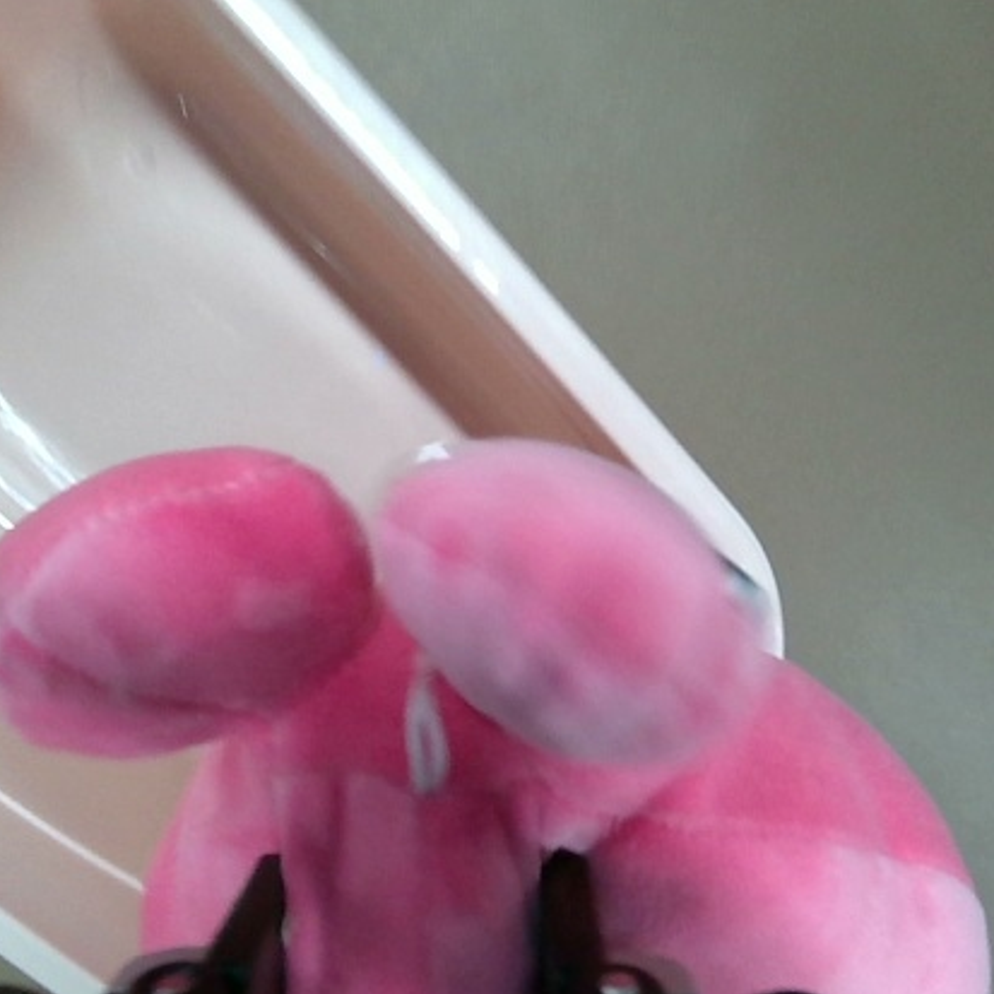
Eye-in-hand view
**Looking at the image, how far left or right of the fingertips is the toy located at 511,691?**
Right: 1.4 cm.

